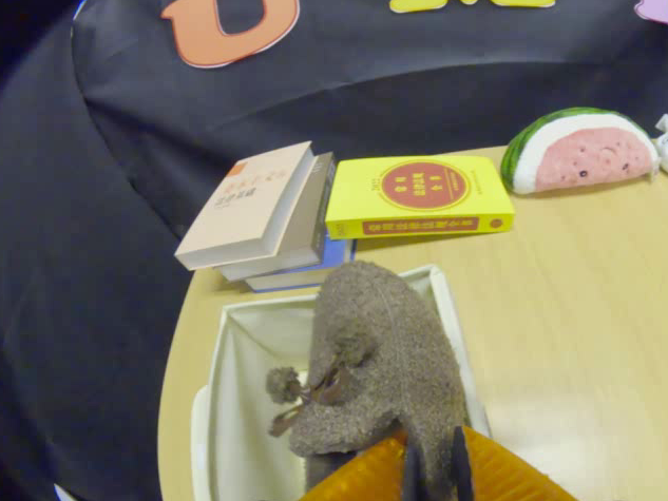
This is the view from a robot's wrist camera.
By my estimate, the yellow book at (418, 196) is 18.6 in from the camera.
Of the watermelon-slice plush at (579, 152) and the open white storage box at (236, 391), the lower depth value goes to the open white storage box.
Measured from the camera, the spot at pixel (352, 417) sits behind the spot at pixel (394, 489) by 2.0 in.
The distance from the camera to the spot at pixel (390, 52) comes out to 23.1 in.
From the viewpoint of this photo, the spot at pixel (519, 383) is 11.3 in away.
